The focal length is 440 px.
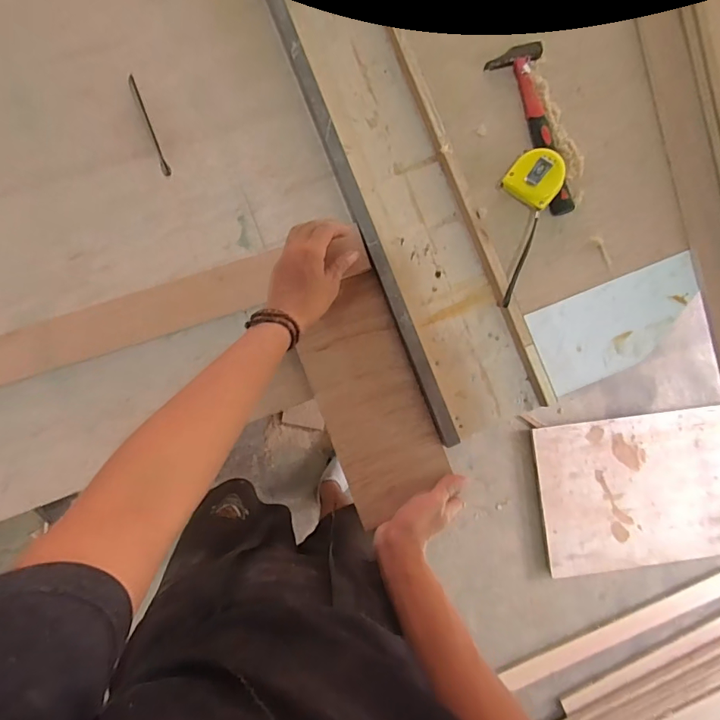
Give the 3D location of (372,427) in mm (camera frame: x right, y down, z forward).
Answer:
(16, 87, 575)

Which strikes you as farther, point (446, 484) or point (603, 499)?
point (603, 499)

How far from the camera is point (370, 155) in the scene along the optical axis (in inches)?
23.63

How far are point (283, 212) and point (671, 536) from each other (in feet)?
5.572

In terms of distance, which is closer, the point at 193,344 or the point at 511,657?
the point at 193,344

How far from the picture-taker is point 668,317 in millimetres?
626

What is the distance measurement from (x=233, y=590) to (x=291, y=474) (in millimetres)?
1015

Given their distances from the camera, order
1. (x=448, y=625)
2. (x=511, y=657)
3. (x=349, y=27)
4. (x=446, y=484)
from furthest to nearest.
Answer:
(x=511, y=657), (x=349, y=27), (x=446, y=484), (x=448, y=625)

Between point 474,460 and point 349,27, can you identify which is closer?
point 349,27

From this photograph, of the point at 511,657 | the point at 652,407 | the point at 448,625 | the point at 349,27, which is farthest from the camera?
the point at 652,407

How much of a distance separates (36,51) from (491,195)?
0.659 m

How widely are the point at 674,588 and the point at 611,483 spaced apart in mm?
410

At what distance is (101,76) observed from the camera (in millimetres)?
608

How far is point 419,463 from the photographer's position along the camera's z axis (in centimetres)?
57.5

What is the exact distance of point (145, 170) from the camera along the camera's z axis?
1.996 ft

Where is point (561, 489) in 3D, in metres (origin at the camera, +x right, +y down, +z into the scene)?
(0.679, 0.436, 1.495)

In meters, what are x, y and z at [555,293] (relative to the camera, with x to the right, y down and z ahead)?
(0.276, -0.093, 0.624)

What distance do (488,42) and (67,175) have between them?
622 mm

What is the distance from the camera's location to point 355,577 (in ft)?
1.727

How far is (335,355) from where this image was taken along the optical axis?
582 millimetres

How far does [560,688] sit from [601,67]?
5.810 ft

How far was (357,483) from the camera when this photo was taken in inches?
22.41

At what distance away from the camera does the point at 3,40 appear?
0.611m
